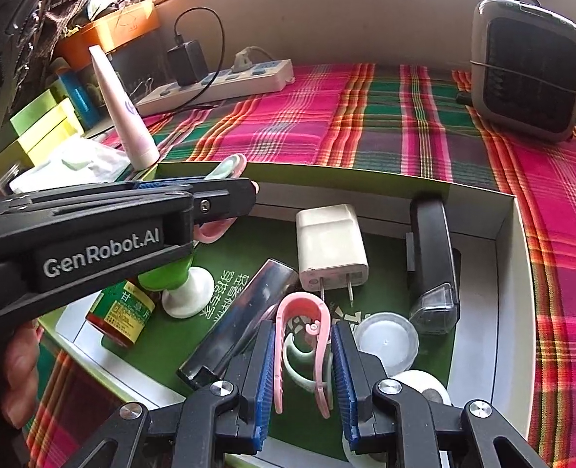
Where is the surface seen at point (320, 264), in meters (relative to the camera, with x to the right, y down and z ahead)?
(0.015, 0.014, 0.137)

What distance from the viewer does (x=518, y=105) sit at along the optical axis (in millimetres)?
200

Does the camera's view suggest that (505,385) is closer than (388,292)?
Yes

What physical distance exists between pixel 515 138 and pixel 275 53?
0.431m

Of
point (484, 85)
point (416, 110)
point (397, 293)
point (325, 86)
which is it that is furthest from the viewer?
point (325, 86)

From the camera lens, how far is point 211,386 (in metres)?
0.077

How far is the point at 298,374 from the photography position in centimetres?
11.4

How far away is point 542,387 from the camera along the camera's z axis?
0.087 m

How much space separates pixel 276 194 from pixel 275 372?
11.4 cm

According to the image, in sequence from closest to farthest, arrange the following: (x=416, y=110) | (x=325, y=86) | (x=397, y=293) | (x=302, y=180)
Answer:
(x=397, y=293) → (x=302, y=180) → (x=416, y=110) → (x=325, y=86)

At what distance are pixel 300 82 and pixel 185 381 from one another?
15.06 inches

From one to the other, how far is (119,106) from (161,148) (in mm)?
85

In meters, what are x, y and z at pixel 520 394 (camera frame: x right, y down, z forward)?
(0.082, 0.056, 0.071)

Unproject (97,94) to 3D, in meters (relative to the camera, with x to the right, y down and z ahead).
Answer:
(-0.414, -0.311, 0.507)

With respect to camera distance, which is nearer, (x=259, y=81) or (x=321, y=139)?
(x=321, y=139)

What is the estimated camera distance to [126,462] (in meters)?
0.045

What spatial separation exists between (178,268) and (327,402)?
9.1cm

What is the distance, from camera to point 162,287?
0.446 ft

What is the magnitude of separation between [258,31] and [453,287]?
0.548 meters

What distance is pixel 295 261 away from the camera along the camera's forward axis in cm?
16.6

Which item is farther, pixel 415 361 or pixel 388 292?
pixel 388 292

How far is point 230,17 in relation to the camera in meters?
0.459

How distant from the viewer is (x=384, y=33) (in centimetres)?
38.1
